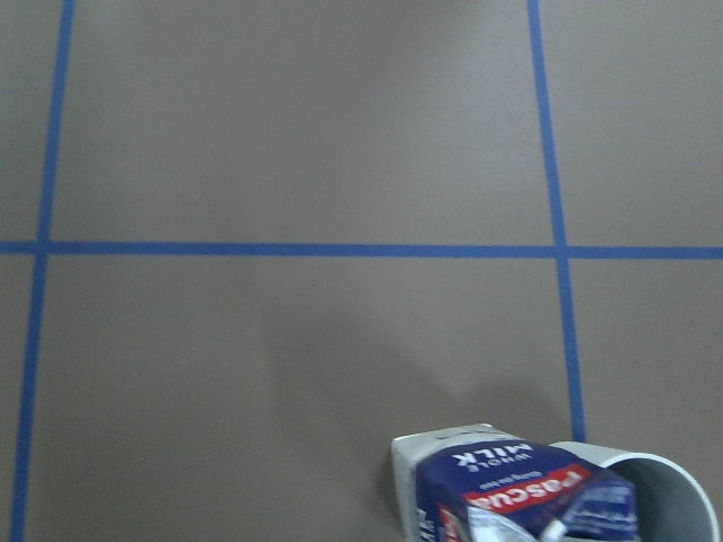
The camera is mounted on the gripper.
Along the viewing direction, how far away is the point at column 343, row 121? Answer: 425 millimetres.
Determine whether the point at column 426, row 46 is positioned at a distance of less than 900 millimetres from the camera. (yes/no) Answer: Yes.
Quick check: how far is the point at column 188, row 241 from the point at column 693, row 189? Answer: 406 millimetres.
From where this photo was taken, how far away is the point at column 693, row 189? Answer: 427 millimetres.
